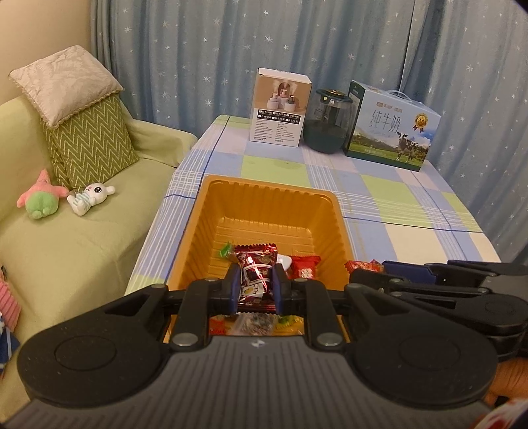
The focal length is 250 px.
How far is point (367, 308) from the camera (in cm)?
7.4
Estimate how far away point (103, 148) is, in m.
0.90
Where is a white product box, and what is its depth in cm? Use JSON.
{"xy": [280, 107], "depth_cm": 58.3}
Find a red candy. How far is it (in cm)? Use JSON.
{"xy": [305, 267], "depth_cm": 31.7}
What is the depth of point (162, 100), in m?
1.10
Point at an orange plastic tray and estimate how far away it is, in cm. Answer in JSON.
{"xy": [274, 201], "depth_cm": 39.6}
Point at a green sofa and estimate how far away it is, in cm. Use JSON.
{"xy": [66, 238], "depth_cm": 68.1}
